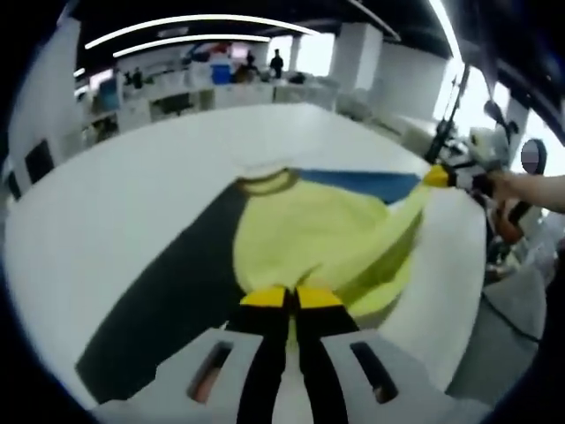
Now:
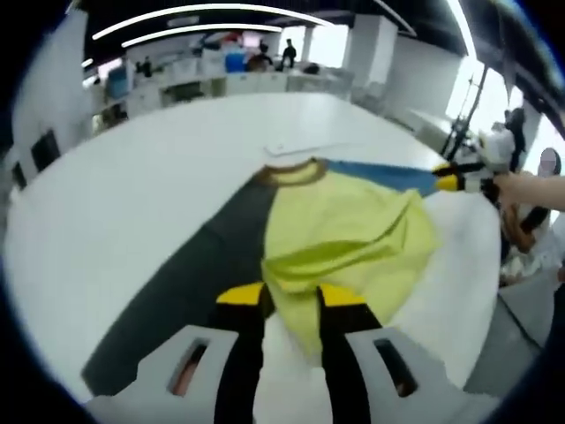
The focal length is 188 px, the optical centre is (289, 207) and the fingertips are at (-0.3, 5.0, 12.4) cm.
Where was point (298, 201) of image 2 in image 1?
[270, 210]
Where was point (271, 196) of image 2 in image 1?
[242, 206]
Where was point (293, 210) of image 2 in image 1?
[262, 218]
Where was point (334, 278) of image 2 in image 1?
[310, 280]
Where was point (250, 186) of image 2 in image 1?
[225, 196]
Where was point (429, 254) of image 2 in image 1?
[411, 256]
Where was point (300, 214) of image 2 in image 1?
[268, 221]
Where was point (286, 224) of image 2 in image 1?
[255, 231]
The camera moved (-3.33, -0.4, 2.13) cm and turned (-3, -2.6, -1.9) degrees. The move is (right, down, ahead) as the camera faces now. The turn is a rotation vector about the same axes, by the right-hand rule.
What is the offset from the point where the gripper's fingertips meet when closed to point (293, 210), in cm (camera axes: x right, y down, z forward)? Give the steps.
Match in image 1: (262, 218)
Lens distortion: small
Corrected for the turn = (262, 218) rotated by (3, 2.6, 1.9) degrees = (271, 207)
Shift in x = 271 - 293 = -22 px
Pixels from centre = 271 - 289 = -18 px
Depth = (focal length * move right - pixels from centre * move ahead) / shift = (188 * (-3.33) - (-18) * 2.13) / (-22) = (-626.04 - (-38.34)) / (-22) = -587.7 / (-22) = 26.7 cm
Right of the camera = (x - centre x) * depth / focal length = (293 - 289) * 26.7 / 188 = 0.6 cm
Down from the camera = (y - centre y) * depth / focal length = (210 - 207) * 26.7 / 188 = 0.4 cm
From the fingertips = (right, down, depth) - fingertips = (0.6, 0.4, 26.7) - (-0.3, 5.0, 12.4) = (0.9, -4.6, 14.3) cm
Between the fingers? no
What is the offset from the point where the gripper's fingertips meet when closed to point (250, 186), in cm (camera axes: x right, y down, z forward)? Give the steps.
Match in image 1: (225, 196)
Lens distortion: too large to triangulate
Estimated depth: about 30.0 cm
Right of the camera: about -6.4 cm
Down from the camera: about -3.3 cm
From the fingertips = (right, down, depth) - fingertips = (-6.4, -3.3, 30.0) - (-0.3, 5.0, 12.4) = (-6.1, -8.3, 17.6) cm
Between the fingers? no
